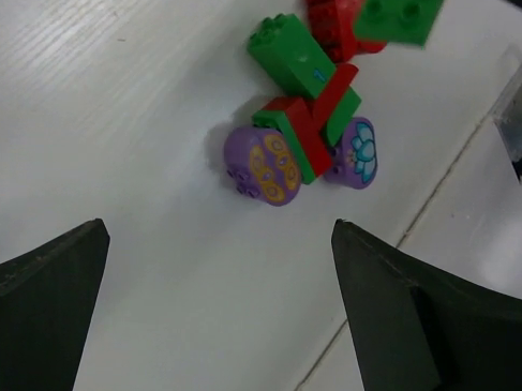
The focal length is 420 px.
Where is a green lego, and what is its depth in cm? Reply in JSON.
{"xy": [402, 6], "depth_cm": 17.8}
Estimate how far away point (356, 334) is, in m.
0.124
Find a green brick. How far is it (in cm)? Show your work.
Location: (277, 120)
Endpoints: (261, 109), (313, 172)
Span in the image = √((313 − 261)² + (172 − 109)²) = 82 px
Actual span ≈ 6.3 cm
Distance = focal length × actual span / span in the image = 420 × 6.3 / 82 = 32.3 cm
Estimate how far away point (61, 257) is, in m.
0.113
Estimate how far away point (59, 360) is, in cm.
11.2
